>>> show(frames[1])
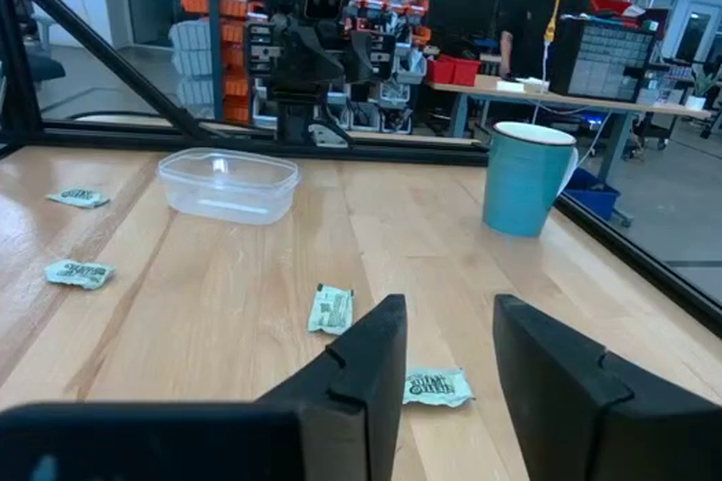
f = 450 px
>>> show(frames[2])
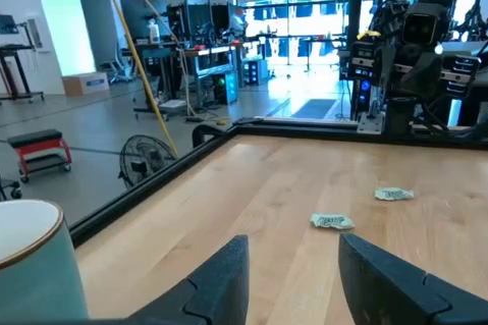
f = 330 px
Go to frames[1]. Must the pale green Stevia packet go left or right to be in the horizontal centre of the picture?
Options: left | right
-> right
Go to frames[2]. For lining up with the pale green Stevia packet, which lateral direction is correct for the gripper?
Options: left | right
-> right
